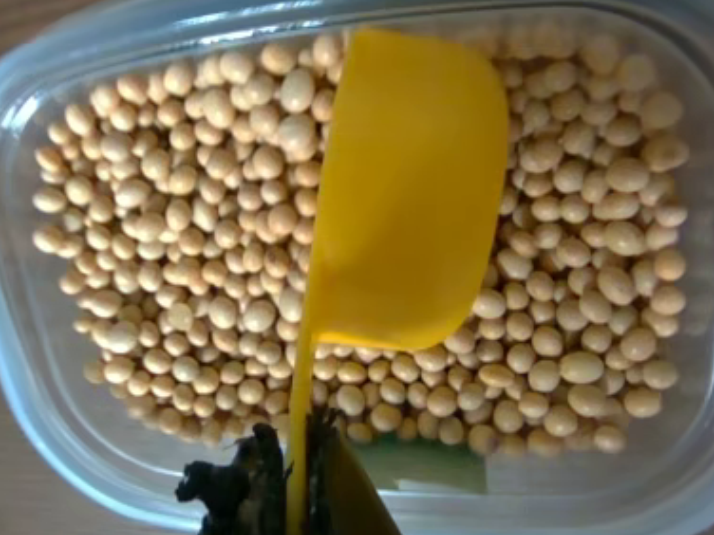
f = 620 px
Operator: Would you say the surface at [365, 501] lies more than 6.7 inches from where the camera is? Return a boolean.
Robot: False
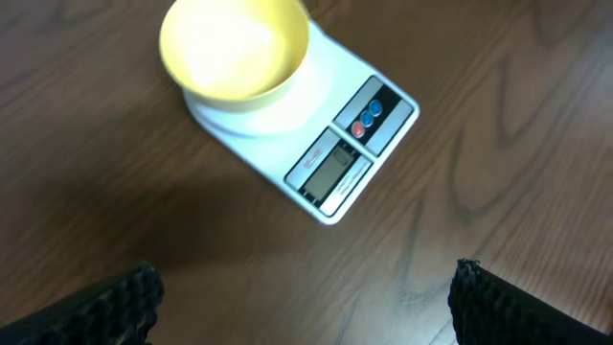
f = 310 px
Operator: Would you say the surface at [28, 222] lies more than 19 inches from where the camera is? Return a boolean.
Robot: False
